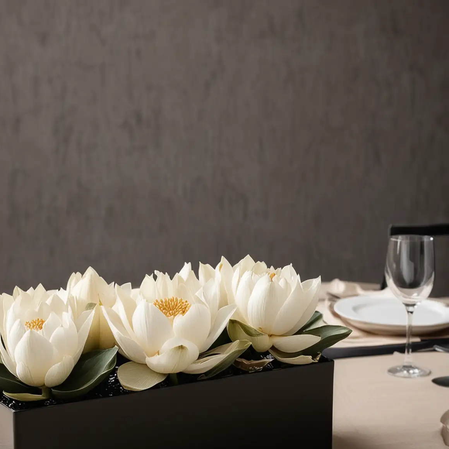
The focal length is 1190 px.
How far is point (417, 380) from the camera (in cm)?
175.4
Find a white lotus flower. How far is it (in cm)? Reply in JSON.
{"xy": [168, 328], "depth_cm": 136.1}
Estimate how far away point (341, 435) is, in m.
1.543
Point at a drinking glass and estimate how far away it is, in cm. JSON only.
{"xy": [410, 285], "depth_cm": 175.0}
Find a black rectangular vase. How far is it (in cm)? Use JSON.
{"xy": [155, 435], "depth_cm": 138.5}
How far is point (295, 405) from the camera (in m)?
1.457
